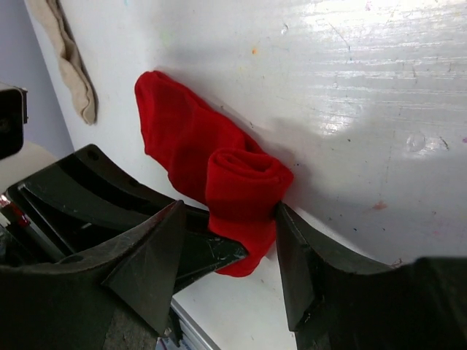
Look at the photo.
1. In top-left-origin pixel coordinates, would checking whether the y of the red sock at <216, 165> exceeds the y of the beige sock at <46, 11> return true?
yes
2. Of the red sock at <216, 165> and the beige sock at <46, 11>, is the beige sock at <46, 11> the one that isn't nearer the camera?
yes
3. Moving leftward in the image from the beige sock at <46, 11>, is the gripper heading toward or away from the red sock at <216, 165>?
away from
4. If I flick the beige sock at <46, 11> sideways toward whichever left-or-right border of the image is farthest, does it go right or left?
right
